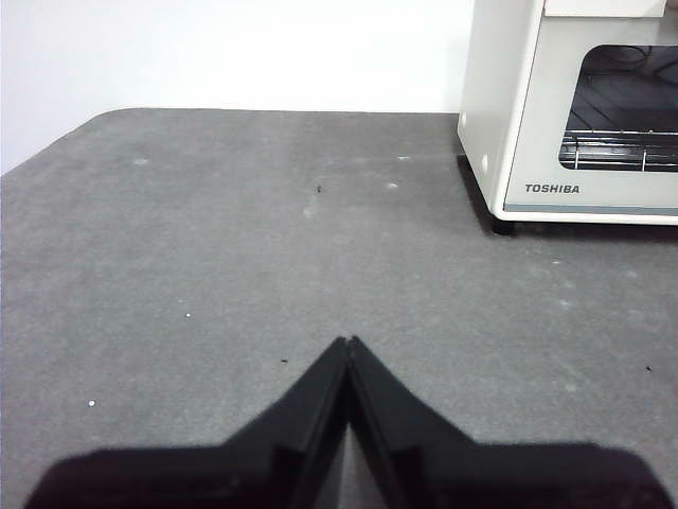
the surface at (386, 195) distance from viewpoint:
0.48 meters.
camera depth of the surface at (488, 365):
0.29 meters.
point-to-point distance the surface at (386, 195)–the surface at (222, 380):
0.26 meters.
